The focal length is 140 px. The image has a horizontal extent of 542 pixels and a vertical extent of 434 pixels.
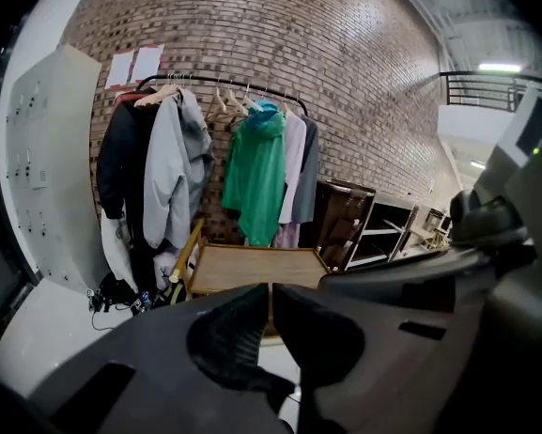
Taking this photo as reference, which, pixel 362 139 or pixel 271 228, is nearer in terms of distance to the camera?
pixel 271 228

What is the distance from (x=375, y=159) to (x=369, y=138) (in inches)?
9.90

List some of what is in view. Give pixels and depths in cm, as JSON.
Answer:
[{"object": "clothes rack", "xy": [261, 90], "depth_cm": 65.0}]

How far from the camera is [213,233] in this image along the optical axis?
1.13 m

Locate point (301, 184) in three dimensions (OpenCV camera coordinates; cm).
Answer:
(15.5, -16.3, 69.3)

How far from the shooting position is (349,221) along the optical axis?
851 mm

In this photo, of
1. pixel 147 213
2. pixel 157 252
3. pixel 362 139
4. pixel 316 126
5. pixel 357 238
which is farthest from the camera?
pixel 362 139

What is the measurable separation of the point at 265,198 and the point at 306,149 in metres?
0.32

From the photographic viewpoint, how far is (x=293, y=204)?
0.73 meters

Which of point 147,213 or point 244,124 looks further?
point 244,124

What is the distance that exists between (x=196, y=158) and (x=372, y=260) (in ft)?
5.55

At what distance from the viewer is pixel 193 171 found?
0.73m

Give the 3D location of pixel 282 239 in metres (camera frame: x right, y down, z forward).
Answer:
(0.072, 0.140, 0.889)

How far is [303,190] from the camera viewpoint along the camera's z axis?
2.282 ft

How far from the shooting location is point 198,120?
563 mm

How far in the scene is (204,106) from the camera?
746 mm

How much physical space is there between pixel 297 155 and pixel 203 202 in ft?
2.51

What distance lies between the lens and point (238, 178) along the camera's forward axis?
0.92m
